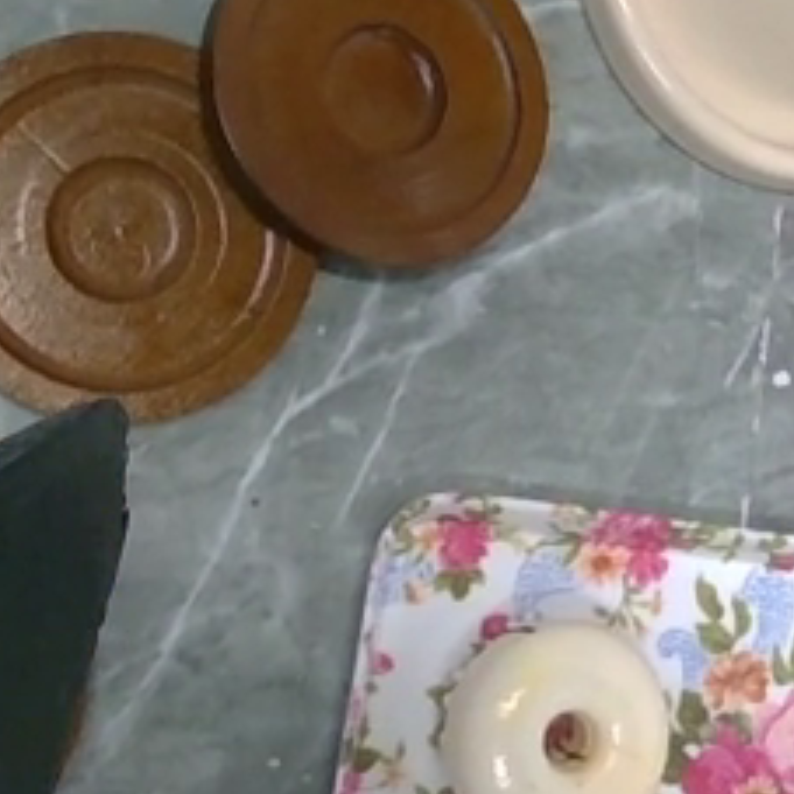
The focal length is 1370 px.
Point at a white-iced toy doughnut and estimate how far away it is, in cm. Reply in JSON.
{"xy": [557, 715], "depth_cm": 39.9}
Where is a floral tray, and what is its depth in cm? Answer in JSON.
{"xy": [792, 645], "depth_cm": 46.9}
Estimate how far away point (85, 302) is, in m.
0.374
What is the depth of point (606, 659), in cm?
40.8
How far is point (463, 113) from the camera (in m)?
0.422
